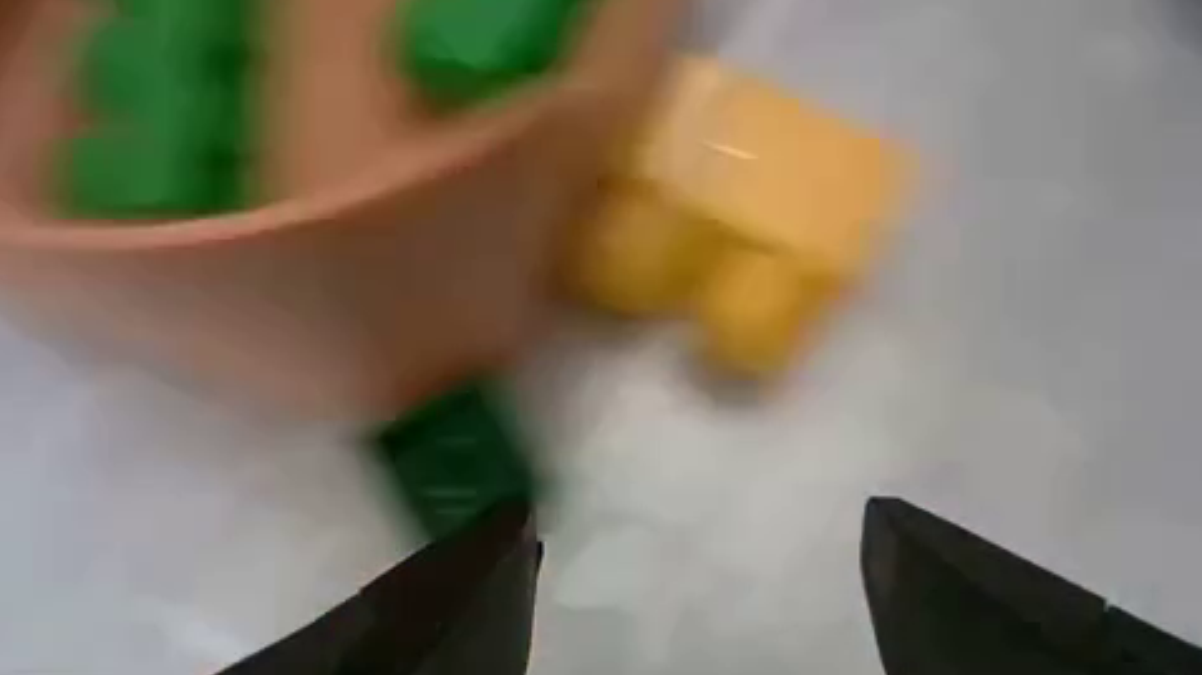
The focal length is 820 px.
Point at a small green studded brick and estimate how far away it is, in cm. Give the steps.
Pixel: (454, 457)
Endpoints: (395, 490), (519, 433)
Apparent span = √((519 - 395)² + (490 - 433)²) = 136 px
Real span ≈ 2.9 cm
Depth = focal length · real span / apparent span = 820 · 2.9 / 136 = 17.5 cm
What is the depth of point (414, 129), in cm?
21.5
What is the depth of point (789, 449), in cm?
20.4
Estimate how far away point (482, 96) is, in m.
0.196
